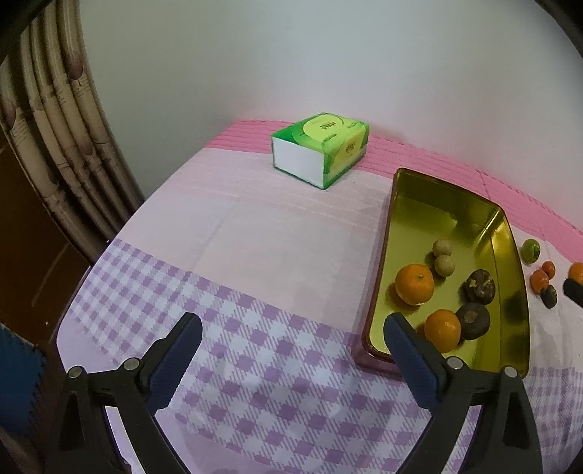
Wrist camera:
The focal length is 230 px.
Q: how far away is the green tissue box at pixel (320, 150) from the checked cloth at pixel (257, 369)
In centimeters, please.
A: 25 centimetres
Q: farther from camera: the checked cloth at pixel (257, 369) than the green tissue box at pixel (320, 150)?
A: no
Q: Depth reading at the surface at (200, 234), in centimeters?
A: 27 centimetres
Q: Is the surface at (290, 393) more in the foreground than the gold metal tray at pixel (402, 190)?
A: yes
